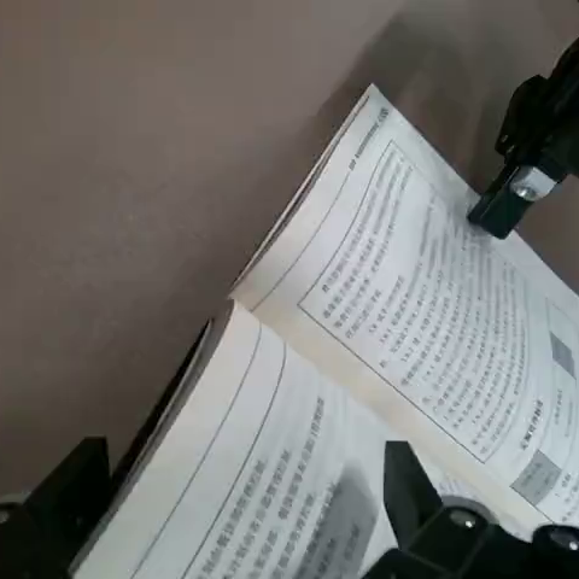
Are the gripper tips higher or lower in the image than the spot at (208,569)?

Higher.

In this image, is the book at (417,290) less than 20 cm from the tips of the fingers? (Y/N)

Y.

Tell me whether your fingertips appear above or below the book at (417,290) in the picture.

Below.

